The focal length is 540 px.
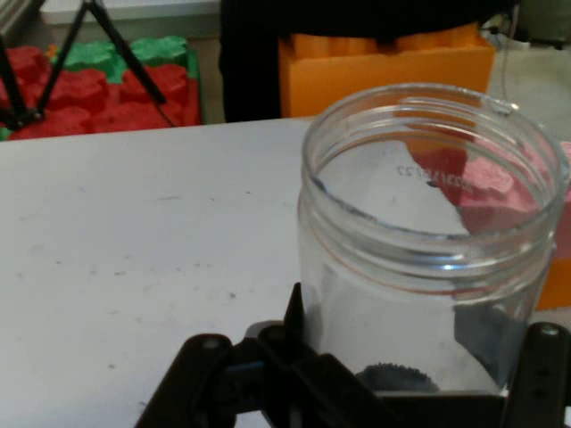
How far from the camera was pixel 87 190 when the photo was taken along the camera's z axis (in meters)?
0.624

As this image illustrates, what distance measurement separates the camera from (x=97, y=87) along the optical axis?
0.977m

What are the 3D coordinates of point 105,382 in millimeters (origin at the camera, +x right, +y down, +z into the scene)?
(-138, 129, 416)

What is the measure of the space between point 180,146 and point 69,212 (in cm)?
16.8

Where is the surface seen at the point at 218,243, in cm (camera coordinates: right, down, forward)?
(-6.8, 3.0, 54.2)

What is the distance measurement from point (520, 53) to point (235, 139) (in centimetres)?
194.6

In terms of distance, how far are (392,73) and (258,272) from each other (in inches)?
17.13

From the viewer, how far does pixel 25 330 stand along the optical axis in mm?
460

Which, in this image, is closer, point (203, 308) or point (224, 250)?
point (203, 308)

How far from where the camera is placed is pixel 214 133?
722mm

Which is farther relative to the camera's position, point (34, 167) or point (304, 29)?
point (304, 29)

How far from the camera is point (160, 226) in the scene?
1.860 feet

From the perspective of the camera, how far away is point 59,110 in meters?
0.918

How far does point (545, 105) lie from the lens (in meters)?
1.885

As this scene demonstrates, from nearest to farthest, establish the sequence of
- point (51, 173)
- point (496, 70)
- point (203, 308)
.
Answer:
point (203, 308) < point (51, 173) < point (496, 70)

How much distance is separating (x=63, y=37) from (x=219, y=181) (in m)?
0.750

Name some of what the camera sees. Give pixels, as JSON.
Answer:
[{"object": "jar", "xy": [428, 241]}]

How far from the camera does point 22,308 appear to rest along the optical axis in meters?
0.481
